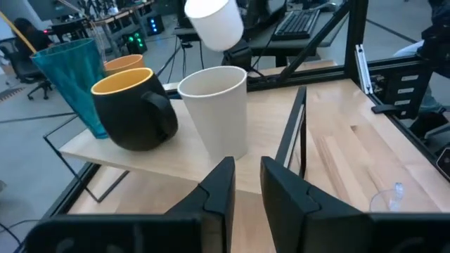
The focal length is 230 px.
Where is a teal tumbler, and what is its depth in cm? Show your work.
Position in the image: (70, 70)
Opposite edges: (65, 100), (103, 69)
Size in pixels = √((103 − 65)² + (100 − 69)²) = 49 px
Physical size ≈ 7.8 cm
Depth = focal length × physical size / size in pixels = 230 × 7.8 / 49 = 36.6 cm
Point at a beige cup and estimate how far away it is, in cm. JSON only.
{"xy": [216, 109], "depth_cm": 24.4}
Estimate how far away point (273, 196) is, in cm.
8.3
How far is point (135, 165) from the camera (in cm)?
33.2
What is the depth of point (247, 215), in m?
0.403
